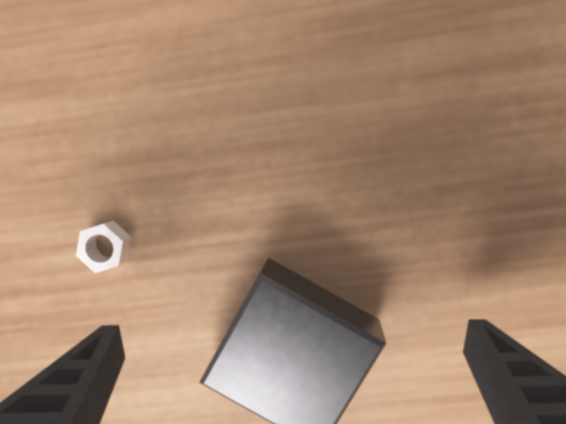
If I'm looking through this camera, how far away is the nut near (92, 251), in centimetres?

Roughly 14.7 cm.

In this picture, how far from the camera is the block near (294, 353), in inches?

That's 5.1 in.

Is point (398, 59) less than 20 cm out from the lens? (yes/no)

yes

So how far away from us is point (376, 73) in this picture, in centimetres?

13.6 cm.

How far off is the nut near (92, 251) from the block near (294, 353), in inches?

Close to 2.7 in.

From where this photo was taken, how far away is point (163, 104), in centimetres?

That's 14.3 cm.

